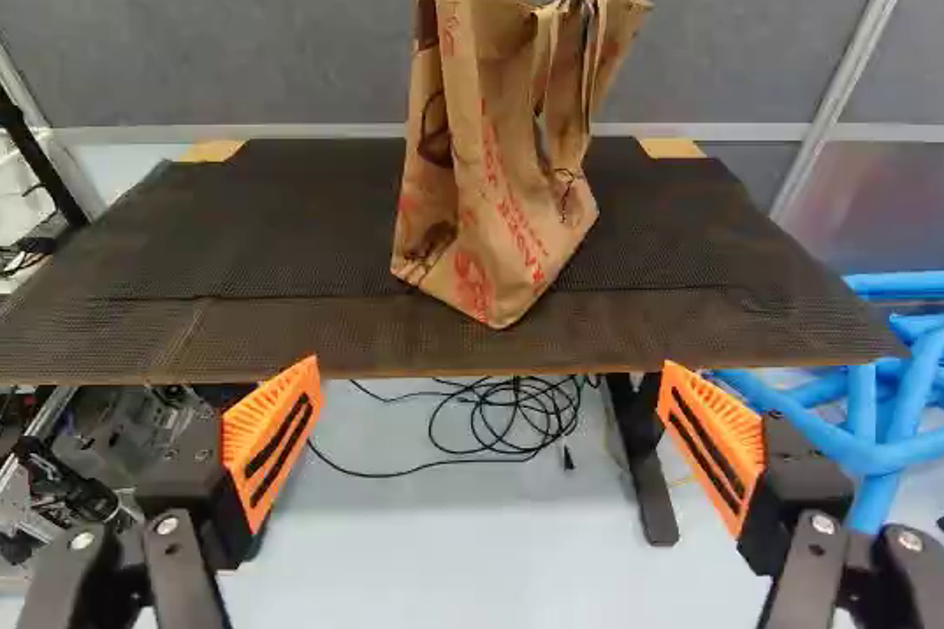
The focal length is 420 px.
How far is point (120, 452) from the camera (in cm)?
80.7
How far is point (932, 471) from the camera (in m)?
1.026
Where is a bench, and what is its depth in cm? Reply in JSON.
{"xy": [213, 267], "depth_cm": 58.0}
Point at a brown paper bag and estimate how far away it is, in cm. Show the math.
Location: (486, 197)
Edge pixels: (501, 327), (532, 6)
Apparent span = sqrt((532 - 501)**2 + (327 - 6)**2) = 322 px
True span ~ 31.4 cm
Depth = focal length * true span / apparent span = 420 * 31.4 / 322 = 41.0 cm
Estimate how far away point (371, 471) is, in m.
1.015
